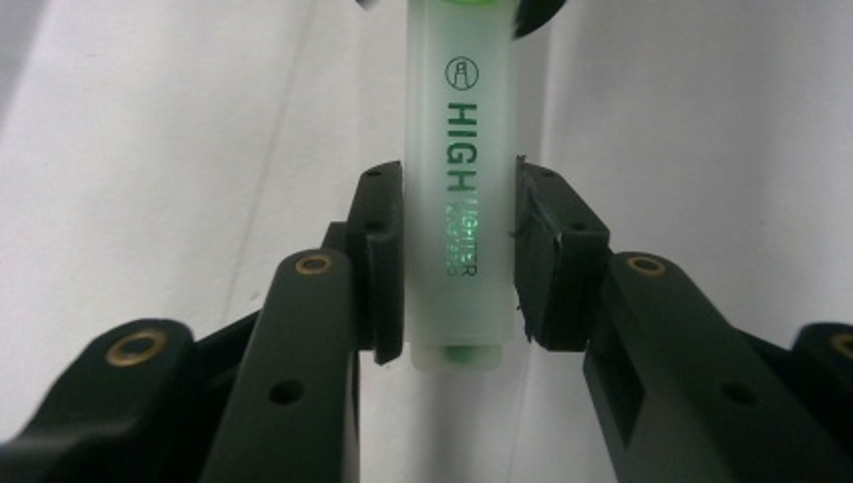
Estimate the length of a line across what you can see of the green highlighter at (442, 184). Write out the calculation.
Actual span ≈ 2.2 cm
Endpoints: (405, 184), (513, 185)
Apparent span = √((513 - 405)² + (185 - 184)²) = 108 px
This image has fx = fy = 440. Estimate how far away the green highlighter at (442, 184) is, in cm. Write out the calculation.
Depth = focal length · actual span / apparent span = 440 · 2.2 / 108 = 9.0 cm
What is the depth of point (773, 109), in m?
0.127
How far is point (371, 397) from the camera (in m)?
0.125
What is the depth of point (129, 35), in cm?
16.0
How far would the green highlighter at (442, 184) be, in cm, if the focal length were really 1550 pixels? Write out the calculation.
Depth = focal length · actual span / apparent span = 1550 · 2.2 / 108 = 31.6 cm
